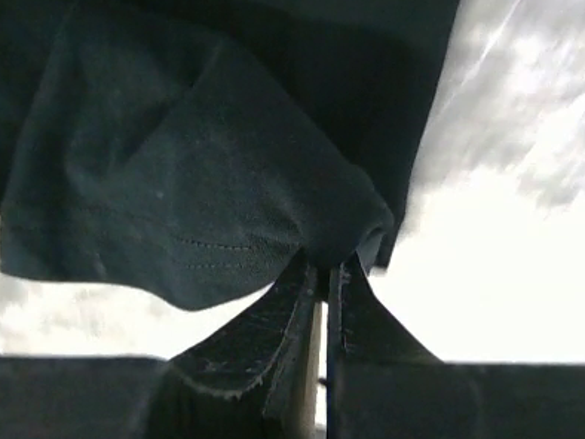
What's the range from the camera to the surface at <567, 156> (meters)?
0.213 m
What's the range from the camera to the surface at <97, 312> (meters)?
0.352 m
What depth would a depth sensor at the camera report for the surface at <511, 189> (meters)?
0.229 m
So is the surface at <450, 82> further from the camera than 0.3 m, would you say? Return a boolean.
false
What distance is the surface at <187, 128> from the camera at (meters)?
0.194 m
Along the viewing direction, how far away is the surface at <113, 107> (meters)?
0.210 m
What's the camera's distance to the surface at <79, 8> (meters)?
0.205 m
